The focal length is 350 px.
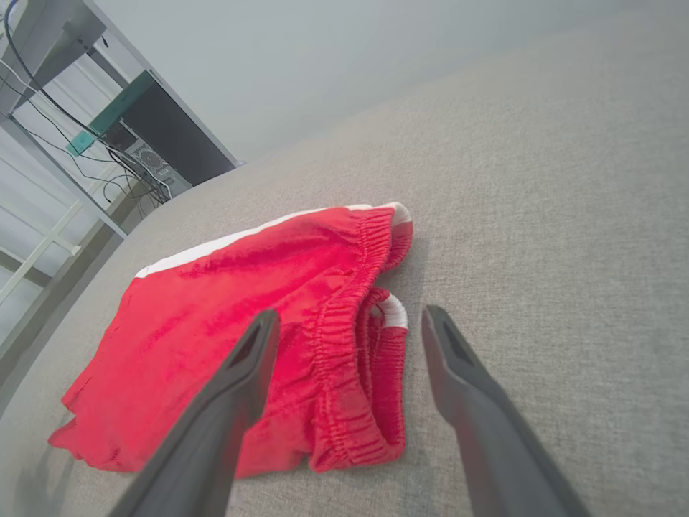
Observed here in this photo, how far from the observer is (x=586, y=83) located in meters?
0.211

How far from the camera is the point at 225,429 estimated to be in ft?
0.223

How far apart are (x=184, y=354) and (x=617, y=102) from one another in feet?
0.960

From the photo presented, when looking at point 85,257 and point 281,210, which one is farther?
point 85,257

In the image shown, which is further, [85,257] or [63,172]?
[85,257]

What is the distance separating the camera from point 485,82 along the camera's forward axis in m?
0.279

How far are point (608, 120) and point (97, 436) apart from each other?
1.158ft

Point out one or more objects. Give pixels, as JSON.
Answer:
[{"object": "garment", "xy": [230, 337]}]

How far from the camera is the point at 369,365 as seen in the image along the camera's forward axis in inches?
6.10

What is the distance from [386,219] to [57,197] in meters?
1.923

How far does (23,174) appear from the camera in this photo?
146.2 centimetres

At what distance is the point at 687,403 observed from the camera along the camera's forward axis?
0.330ft

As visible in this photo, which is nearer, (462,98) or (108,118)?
(462,98)

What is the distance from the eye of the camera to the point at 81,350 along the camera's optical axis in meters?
0.394

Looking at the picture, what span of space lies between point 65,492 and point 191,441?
11.84 inches

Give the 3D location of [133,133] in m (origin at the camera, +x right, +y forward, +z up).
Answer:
(-0.673, 1.112, 0.398)

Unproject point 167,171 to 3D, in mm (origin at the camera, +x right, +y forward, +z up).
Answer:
(-606, 1199, 295)

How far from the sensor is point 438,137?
0.255m
